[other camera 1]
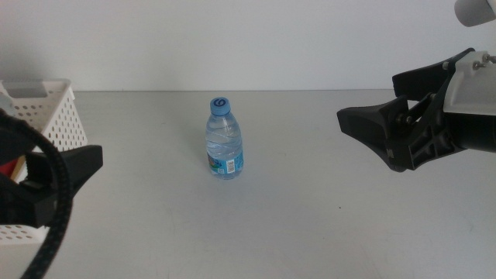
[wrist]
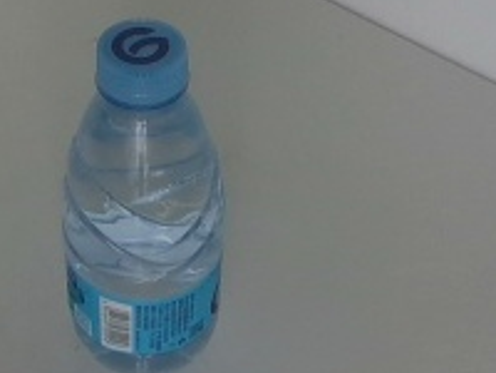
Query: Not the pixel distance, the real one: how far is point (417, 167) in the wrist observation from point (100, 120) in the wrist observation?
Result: Around 9.2 inches.
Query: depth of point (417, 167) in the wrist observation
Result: Around 22.9 inches.
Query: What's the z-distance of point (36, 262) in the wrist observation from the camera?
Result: Around 20.3 inches.
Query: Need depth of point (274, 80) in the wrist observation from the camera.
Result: Around 24.3 inches.
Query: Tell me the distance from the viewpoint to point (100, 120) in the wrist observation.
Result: Around 15.5 inches.
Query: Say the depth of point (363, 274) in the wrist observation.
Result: Around 20.8 inches.
